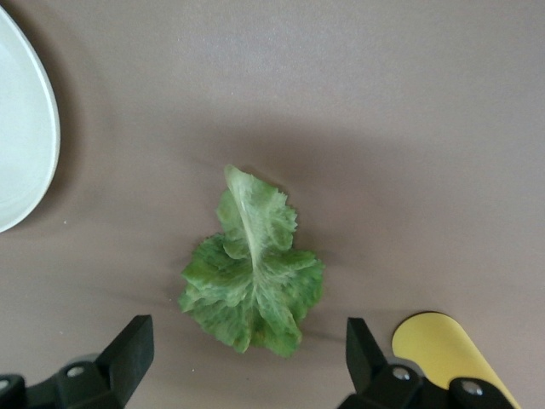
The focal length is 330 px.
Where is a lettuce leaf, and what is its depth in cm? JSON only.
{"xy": [252, 285], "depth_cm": 26.9}
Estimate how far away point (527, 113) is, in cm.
23.1
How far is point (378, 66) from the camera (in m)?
0.226
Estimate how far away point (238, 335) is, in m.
0.289
